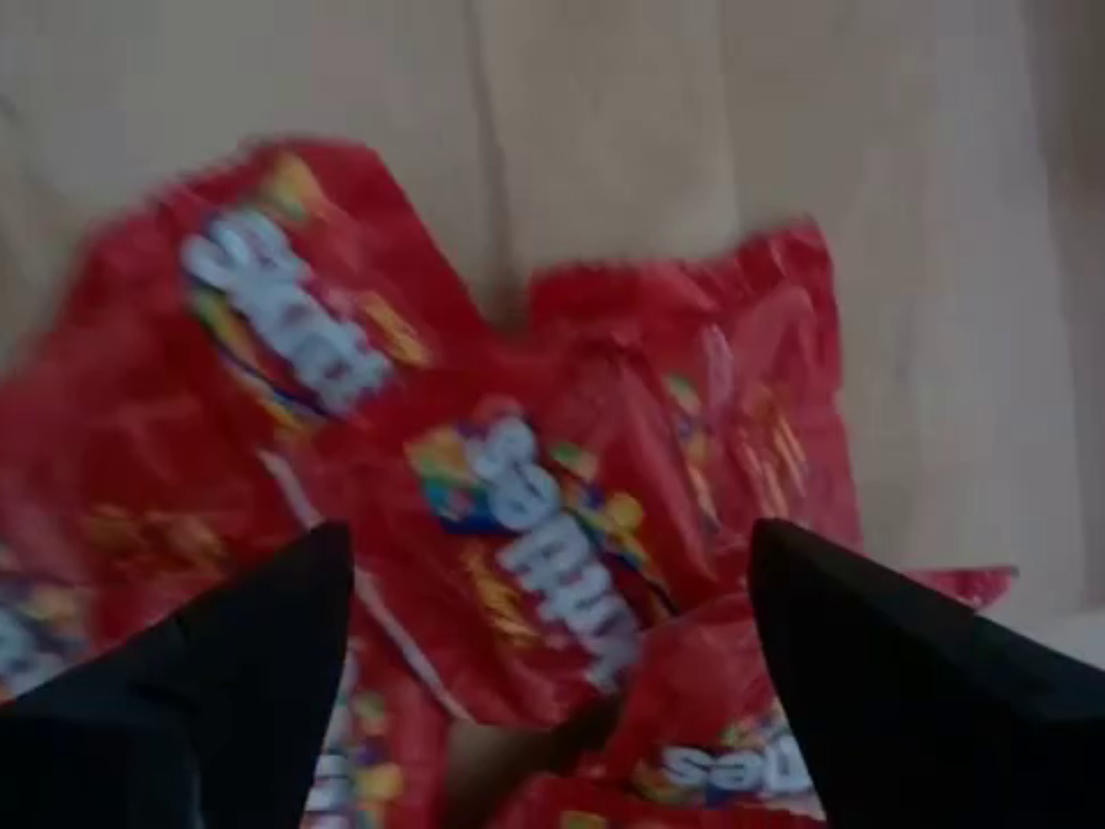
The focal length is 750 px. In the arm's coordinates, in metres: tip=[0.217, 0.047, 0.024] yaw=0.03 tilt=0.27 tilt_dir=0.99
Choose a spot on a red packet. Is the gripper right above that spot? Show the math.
Red packet: at (67, 505)
Where the gripper would land: (514, 519)
Offset right in the image ≈ -0.072 m
Offset up in the image ≈ 0.003 m
Image right, in the arm's axes = (cos(yaw), sin(yaw)) = (cos(0.03), sin(0.03)) = (1.000, 0.030)
Image up, in the arm's axes = (-sin(yaw), cos(yaw)) = (-0.030, 1.000)
Move = offset right × image right + offset up × image up = -0.072 × (1.000, 0.030) + 0.003 × (-0.030, 1.000) = (-0.072, 0.001) m
Goal = tip + move = (0.217, 0.047) + (-0.072, 0.001) = (0.145, 0.048) m
Length of the move = √((-0.072)² + 0.001²) = 0.072 m
Lined up (within 0.02 m)? 0.072 ≥ 0.02, so no
